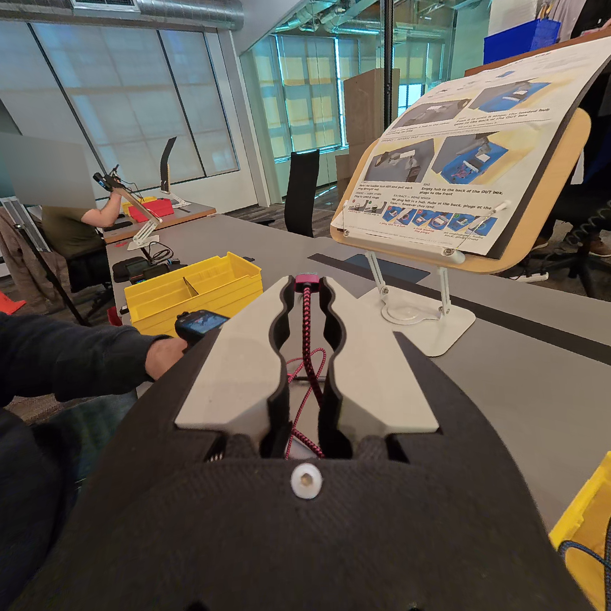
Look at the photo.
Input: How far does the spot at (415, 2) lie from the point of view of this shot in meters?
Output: About 4.00 meters
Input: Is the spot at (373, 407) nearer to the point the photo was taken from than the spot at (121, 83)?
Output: Yes
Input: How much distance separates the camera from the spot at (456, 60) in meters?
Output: About 4.38 meters
